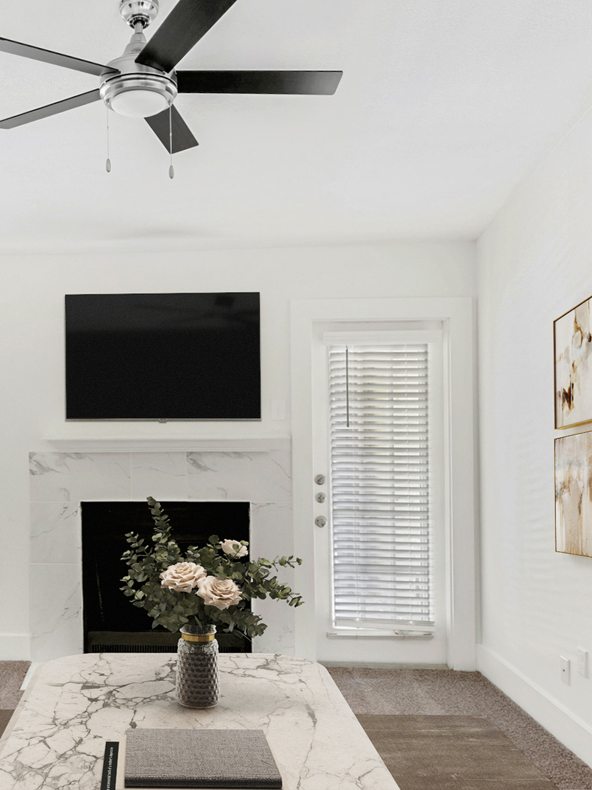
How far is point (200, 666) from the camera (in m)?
2.211
